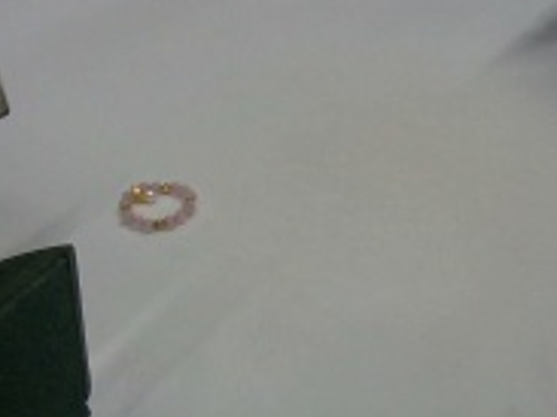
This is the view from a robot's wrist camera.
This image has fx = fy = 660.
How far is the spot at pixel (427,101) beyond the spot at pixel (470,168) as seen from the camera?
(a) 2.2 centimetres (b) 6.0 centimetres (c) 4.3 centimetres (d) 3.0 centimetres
c
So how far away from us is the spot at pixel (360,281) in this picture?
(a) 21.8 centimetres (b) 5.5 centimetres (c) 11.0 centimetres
a
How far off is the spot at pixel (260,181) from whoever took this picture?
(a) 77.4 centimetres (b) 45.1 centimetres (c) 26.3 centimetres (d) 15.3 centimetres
c
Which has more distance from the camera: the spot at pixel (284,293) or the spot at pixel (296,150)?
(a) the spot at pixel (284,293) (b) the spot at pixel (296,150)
b
